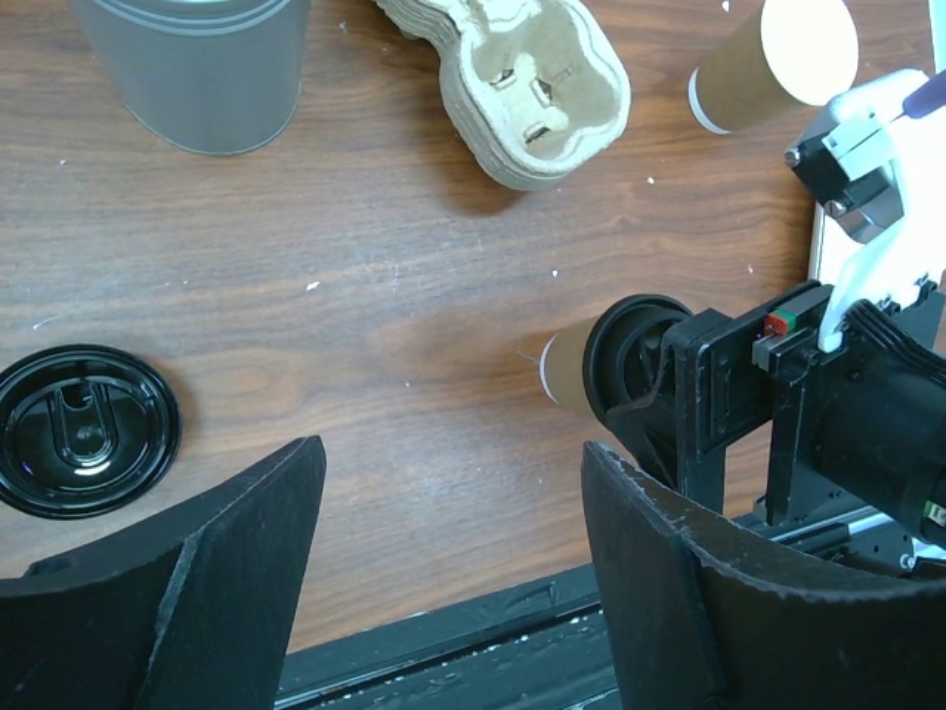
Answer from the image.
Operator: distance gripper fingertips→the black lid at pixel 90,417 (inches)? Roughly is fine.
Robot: 10 in
